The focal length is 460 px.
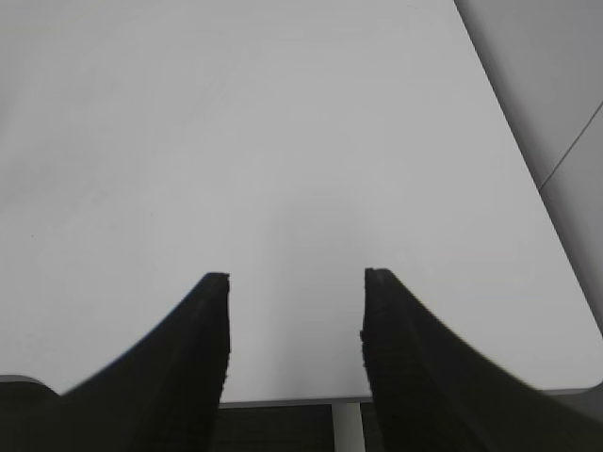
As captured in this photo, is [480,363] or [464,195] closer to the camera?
[480,363]

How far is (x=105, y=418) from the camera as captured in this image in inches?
2.45

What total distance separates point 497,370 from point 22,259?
1.304ft

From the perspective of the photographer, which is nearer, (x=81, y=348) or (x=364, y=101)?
(x=81, y=348)

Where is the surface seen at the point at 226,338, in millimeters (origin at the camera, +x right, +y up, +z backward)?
(-19, -31, -112)

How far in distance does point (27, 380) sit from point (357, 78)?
43.3 centimetres

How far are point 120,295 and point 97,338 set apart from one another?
0.118 ft

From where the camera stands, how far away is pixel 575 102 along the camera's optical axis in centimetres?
44.2

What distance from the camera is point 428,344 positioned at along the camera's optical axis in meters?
0.083

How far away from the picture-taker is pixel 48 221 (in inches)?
15.70

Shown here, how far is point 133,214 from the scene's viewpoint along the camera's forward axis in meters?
0.410

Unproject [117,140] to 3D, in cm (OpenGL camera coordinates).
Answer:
(-18.4, 6.7, -45.8)

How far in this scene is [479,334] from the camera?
36.7cm

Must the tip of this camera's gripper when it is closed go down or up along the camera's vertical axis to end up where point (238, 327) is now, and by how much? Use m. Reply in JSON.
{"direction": "down", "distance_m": 0.066}

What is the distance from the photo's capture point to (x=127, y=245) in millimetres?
392

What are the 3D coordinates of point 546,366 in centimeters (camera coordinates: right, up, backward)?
(18.5, -12.0, -35.5)

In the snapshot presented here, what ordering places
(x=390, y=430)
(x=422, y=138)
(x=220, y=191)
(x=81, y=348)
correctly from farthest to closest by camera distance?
(x=422, y=138), (x=220, y=191), (x=81, y=348), (x=390, y=430)

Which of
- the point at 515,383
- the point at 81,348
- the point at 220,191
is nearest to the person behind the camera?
the point at 515,383

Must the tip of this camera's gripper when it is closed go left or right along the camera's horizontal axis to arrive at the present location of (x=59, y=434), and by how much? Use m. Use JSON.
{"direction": "left", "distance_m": 0.029}

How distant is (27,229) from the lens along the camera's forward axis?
1.292ft

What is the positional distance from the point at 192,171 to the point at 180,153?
0.090ft

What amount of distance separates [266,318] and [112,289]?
12.4cm

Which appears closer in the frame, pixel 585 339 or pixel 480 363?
pixel 480 363

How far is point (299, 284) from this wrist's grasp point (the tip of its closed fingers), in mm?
263

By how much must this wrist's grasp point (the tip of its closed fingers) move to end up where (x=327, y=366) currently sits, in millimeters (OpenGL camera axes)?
(19, -92, -223)

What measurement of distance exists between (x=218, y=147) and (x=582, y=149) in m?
0.347

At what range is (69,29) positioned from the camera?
0.553m
